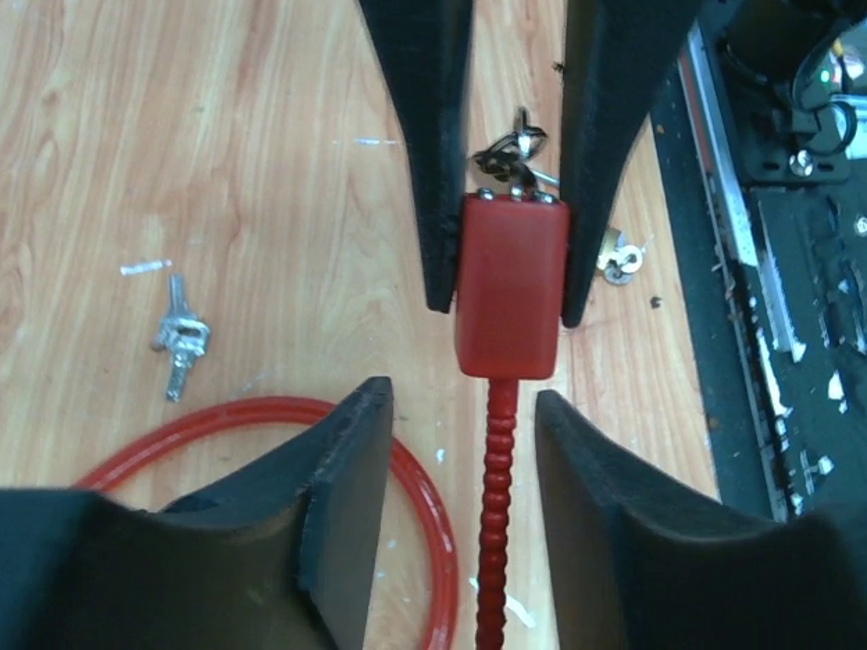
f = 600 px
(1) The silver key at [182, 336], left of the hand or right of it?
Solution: left
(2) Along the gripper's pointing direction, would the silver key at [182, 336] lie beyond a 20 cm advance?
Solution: No
